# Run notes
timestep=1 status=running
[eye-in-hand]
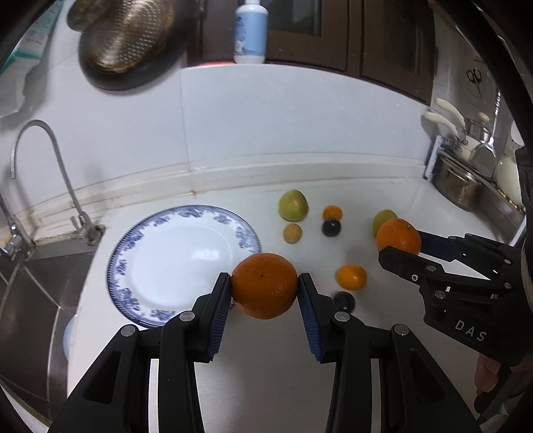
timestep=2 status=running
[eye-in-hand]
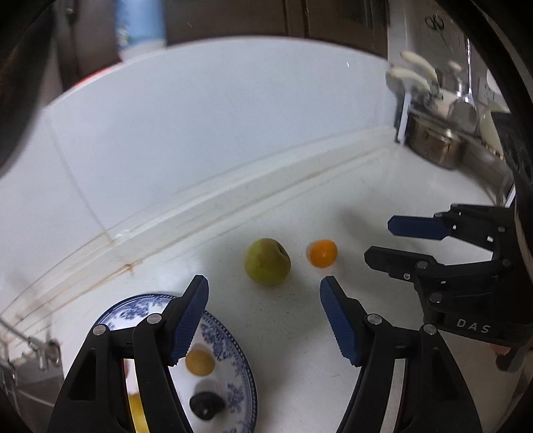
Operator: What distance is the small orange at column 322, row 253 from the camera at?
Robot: It's roughly 8.5 in from the lens.
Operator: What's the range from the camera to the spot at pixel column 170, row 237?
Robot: Maybe 10.6 in.
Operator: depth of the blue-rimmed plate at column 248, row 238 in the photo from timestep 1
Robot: Estimated at 11.1 in.
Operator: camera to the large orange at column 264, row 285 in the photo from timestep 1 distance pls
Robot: 4.0 in, roughly.
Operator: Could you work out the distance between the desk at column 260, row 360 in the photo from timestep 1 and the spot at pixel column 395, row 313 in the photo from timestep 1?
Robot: Straight line: 6.7 in.
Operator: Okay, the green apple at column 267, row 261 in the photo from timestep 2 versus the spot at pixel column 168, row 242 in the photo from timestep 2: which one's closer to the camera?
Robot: Looks like the green apple at column 267, row 261 in the photo from timestep 2.
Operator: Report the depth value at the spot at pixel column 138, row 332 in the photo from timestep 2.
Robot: 2.5 in.
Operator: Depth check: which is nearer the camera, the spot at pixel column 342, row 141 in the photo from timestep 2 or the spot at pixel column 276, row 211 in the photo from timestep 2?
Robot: The spot at pixel column 276, row 211 in the photo from timestep 2, by the look of it.
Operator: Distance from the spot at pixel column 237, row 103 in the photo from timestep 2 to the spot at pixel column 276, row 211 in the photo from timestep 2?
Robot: roughly 6.5 in
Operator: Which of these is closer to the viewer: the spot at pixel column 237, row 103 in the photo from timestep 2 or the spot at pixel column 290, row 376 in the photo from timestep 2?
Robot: That's the spot at pixel column 290, row 376 in the photo from timestep 2.
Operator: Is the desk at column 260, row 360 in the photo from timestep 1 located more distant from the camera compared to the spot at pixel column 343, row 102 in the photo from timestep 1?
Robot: No.
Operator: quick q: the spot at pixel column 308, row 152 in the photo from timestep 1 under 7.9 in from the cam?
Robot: No.
